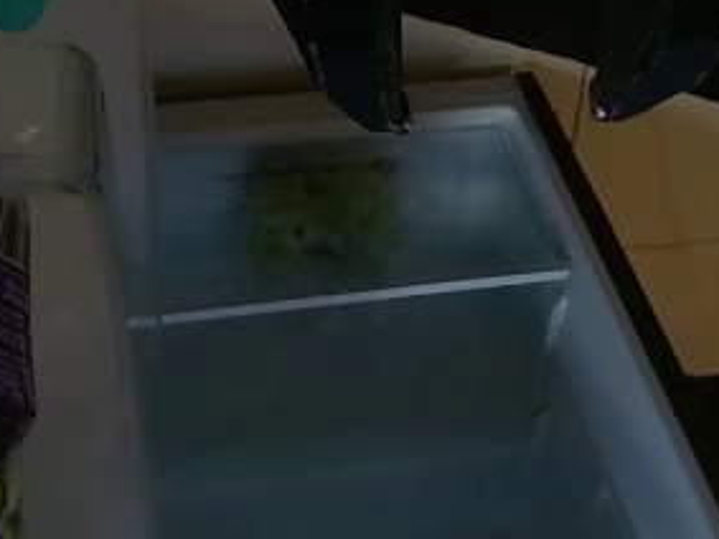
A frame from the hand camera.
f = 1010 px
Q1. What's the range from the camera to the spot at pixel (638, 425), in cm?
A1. 76.3

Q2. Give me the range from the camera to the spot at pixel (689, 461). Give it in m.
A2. 0.692

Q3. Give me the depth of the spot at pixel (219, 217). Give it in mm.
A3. 910

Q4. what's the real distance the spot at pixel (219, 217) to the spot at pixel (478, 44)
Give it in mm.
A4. 330

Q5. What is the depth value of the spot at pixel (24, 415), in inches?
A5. 8.2

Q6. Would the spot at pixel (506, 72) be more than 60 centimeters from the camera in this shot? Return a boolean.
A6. true

